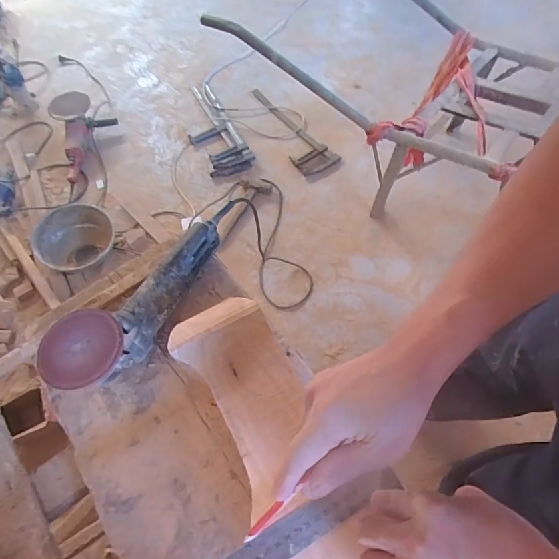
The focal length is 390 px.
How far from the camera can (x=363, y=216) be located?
1522 millimetres

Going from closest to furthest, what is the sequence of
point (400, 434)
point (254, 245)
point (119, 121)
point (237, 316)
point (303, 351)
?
point (400, 434) < point (237, 316) < point (303, 351) < point (254, 245) < point (119, 121)

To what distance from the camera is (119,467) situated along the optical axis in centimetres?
48.0

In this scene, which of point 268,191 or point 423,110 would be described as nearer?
point 423,110

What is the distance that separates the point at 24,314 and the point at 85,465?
104.9 cm

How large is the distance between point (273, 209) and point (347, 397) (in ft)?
4.246

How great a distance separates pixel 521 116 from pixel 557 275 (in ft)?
3.534

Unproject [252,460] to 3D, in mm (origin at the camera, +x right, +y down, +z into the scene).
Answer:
(-27, 180, 388)

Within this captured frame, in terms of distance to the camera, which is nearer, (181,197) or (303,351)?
(303,351)

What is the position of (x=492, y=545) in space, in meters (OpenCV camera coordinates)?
(0.140, 0.175, 0.256)

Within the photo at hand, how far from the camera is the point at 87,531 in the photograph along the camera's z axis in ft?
2.247

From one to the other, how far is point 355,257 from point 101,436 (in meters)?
1.099

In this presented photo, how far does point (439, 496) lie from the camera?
286 mm

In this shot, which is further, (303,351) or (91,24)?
(91,24)

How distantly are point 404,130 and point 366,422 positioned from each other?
43.90 inches

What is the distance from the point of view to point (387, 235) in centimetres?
148.4

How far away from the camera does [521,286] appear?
0.284m

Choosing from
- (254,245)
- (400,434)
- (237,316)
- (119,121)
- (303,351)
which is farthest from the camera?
(119,121)

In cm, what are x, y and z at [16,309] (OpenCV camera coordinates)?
(-89.2, 10.1, 132.3)

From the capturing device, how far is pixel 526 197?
28.7 cm

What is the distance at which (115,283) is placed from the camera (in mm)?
592

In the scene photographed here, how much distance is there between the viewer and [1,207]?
144.1 centimetres

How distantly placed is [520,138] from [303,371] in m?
1.006
